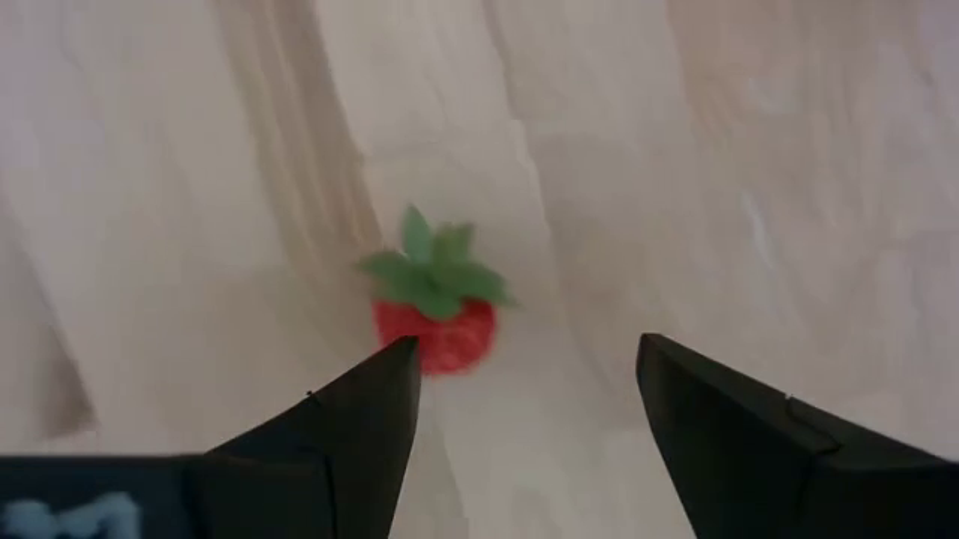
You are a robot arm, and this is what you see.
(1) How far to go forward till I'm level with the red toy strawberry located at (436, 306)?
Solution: The red toy strawberry located at (436, 306): 0.6 cm.
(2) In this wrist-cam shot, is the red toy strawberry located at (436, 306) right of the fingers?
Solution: Nope.
